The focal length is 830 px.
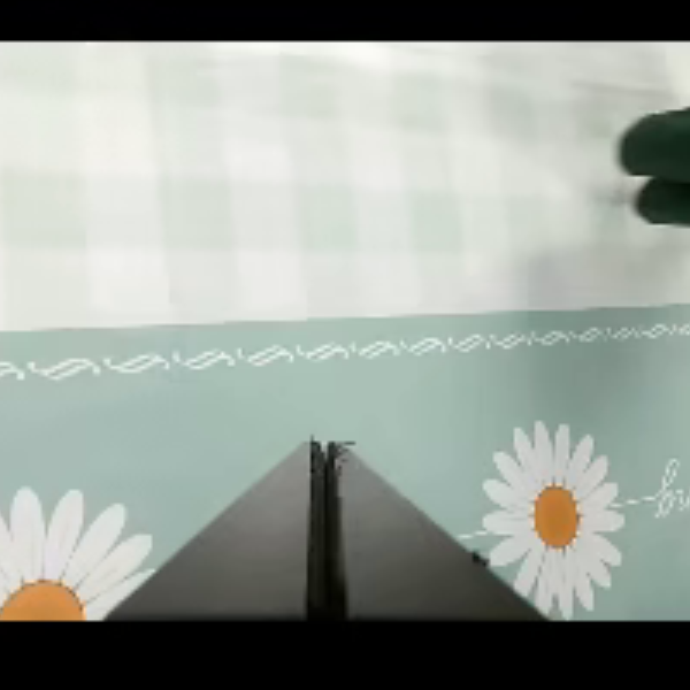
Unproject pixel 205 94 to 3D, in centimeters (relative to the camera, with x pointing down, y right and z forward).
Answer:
(-13.6, -7.6, 44.9)

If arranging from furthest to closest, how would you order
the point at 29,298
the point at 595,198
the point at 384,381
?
the point at 595,198
the point at 384,381
the point at 29,298

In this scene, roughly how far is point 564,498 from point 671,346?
0.514ft

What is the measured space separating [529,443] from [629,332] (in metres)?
0.127

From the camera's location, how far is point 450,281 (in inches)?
20.15

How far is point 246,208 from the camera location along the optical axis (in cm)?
45.0

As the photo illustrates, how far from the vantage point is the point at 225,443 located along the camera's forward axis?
421 millimetres

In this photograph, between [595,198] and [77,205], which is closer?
[77,205]

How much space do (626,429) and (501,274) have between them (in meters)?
0.141

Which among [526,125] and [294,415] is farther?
[526,125]

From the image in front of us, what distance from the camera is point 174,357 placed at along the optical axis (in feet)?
1.362

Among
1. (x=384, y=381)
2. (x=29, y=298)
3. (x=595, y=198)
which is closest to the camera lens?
(x=29, y=298)

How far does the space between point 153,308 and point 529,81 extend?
32.2cm

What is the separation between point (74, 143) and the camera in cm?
40.8

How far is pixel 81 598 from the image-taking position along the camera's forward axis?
0.373m

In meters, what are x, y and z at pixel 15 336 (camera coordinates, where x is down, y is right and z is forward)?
(-0.004, -0.151, 0.379)

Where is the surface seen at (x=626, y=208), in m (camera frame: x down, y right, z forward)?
(-0.099, 0.204, 0.604)

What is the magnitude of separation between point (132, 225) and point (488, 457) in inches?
9.77

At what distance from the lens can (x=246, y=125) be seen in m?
0.459

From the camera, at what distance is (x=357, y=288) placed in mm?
477

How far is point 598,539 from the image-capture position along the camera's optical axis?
1.762ft

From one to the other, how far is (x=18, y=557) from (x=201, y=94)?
25.3 centimetres

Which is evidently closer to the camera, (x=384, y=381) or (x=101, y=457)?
(x=101, y=457)
